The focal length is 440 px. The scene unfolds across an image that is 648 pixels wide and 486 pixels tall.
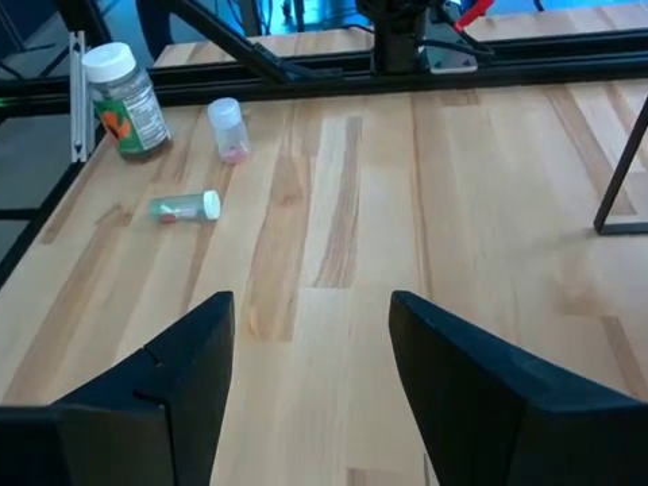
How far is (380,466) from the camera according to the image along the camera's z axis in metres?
0.258

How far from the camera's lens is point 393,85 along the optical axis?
1.688ft

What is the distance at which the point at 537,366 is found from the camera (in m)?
0.072

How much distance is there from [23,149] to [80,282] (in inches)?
82.75

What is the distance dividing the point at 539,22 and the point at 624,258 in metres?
0.391

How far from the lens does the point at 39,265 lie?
385mm

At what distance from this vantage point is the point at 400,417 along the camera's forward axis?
276mm

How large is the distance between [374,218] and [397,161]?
3.20 inches

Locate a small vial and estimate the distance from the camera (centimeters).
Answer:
(227, 131), 43.1 centimeters

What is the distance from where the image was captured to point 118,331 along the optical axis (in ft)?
1.086

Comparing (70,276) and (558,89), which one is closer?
(70,276)

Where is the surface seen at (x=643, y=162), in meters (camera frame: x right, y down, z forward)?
(0.276, -0.070, 0.406)

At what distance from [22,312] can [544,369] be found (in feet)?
1.329

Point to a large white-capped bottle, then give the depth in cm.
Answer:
(123, 100), 41.9 cm

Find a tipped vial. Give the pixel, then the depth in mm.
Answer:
(186, 207), 399 mm

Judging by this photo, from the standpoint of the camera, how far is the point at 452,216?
1.260 ft

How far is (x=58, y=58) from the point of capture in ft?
8.794

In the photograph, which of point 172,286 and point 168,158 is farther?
point 168,158

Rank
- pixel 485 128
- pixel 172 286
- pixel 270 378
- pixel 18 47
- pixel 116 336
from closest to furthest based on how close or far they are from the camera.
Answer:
pixel 270 378 → pixel 116 336 → pixel 172 286 → pixel 485 128 → pixel 18 47

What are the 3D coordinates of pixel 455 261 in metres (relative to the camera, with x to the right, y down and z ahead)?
(0.101, 0.014, 0.352)
